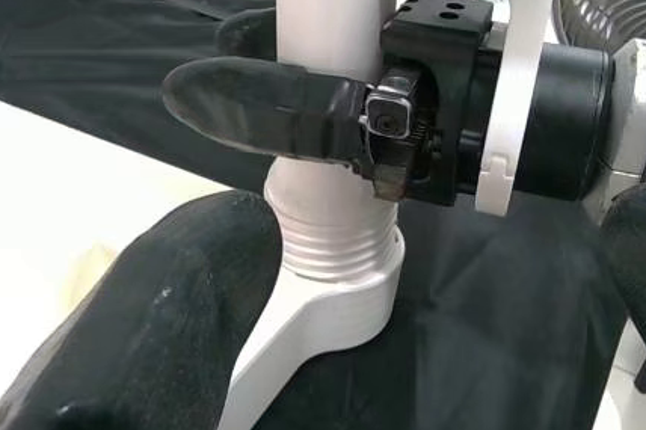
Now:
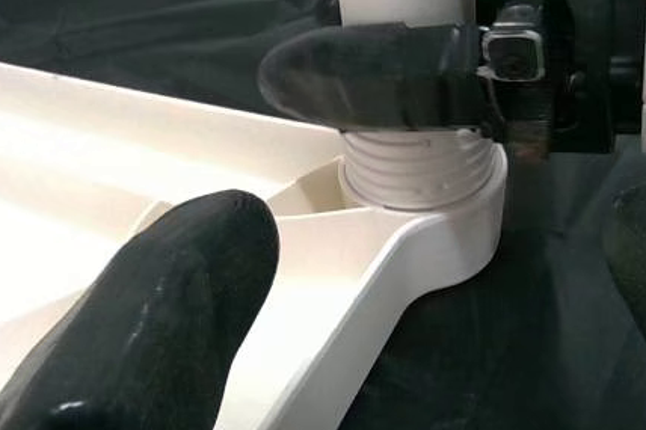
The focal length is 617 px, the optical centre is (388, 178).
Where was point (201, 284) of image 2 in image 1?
on the gripper
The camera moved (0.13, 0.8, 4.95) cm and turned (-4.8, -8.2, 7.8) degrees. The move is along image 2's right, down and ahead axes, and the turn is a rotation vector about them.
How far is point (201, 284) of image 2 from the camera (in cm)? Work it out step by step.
In image 1: it moves with the camera, so can't triangulate
Estimated depth ≈ 7.2 cm
